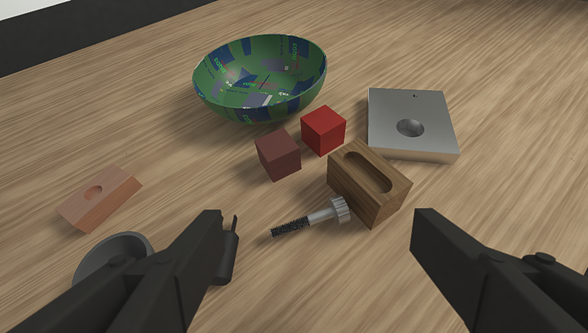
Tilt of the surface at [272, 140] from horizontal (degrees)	0°
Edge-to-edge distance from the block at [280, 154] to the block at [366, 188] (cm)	3.0 cm
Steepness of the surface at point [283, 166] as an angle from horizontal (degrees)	90°
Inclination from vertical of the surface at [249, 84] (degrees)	90°
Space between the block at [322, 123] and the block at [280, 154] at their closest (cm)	2.1 cm
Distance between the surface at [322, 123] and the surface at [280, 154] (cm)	5.6 cm
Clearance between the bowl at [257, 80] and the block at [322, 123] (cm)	1.2 cm
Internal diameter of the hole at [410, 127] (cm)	2.8 cm
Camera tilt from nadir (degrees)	38°
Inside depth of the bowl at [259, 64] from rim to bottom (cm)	4.2 cm
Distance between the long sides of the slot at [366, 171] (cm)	1.7 cm
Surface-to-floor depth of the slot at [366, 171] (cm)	0.8 cm
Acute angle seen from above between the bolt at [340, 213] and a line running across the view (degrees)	19°
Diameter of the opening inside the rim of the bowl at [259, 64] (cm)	15.5 cm
